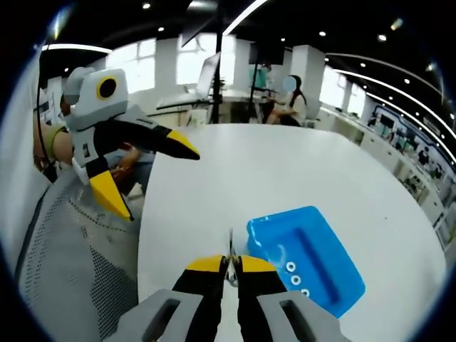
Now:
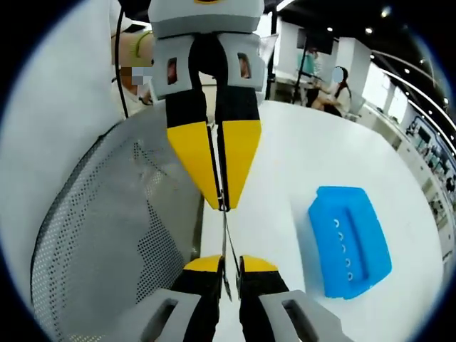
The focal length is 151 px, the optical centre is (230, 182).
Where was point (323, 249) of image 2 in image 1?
hidden
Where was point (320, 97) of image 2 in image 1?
[276, 110]
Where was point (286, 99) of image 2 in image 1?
[242, 117]
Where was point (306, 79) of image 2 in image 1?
[259, 94]
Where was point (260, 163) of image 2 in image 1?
[195, 199]
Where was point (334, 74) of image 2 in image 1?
[285, 84]
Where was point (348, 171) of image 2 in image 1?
[300, 185]
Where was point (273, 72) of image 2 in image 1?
[220, 93]
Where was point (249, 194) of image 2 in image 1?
[182, 236]
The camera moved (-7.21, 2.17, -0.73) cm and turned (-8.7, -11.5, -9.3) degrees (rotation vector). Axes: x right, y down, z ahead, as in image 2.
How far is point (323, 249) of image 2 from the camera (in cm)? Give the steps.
Same point in image 1: hidden, so can't triangulate
Estimated depth: about 16.6 cm
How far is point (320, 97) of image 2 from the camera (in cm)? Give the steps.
Same point in image 1: (276, 110)
Lens distortion: too large to triangulate
Estimated depth: about 152.9 cm
